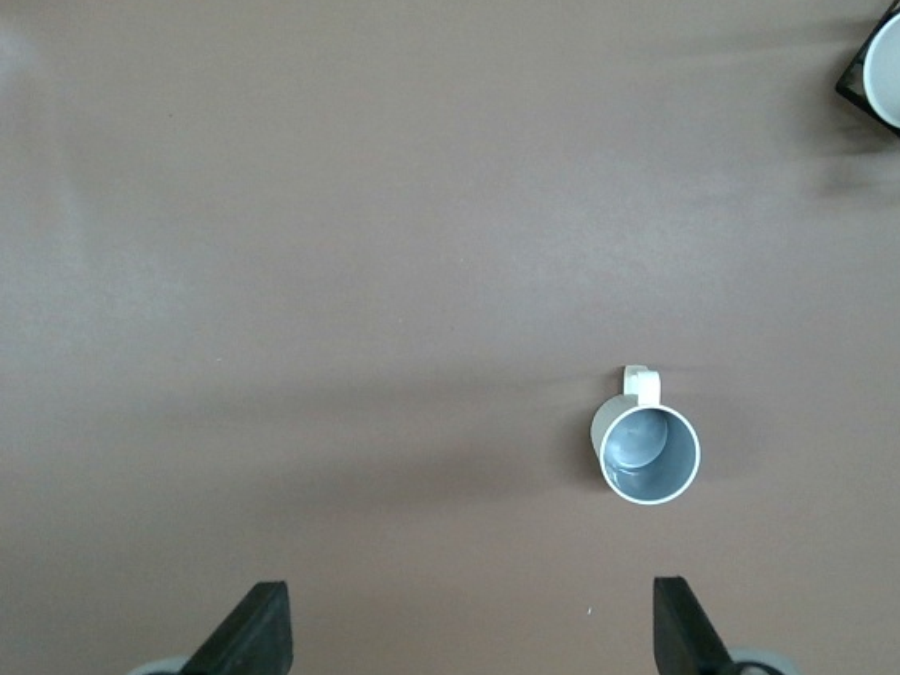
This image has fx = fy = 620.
Which way is the cup at [647, 447] from the gripper, left or right?
Answer:
Right
Forward gap along the gripper's pointing direction between gripper tips and the cup at [647, 447] (m)?
Answer:
Approximately 0.418m
